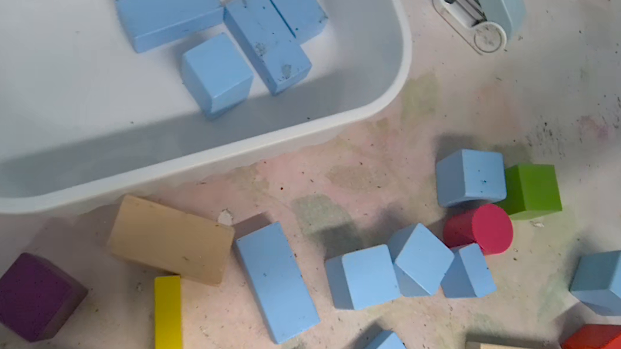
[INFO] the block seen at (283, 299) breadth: 2.8 cm
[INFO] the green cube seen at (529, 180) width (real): 3.4 cm
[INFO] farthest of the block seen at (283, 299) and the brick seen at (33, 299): the block
